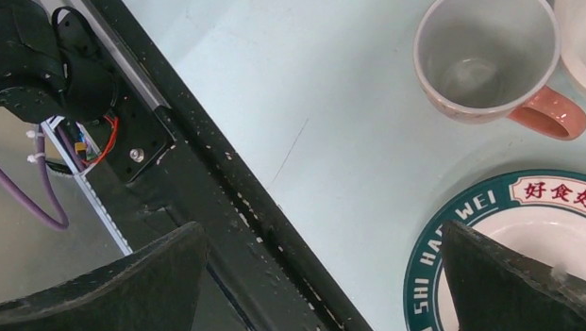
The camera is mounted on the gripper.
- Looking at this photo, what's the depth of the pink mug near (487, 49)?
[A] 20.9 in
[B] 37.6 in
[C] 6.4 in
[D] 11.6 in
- [D]
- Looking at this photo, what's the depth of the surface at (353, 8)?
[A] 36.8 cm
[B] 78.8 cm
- [A]
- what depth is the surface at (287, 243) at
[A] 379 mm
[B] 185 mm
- [A]
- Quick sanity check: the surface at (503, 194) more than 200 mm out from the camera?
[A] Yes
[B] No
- [A]
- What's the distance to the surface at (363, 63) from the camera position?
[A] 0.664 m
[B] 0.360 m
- [B]
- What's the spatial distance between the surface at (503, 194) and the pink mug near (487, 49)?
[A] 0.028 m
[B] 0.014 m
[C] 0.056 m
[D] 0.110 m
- [D]
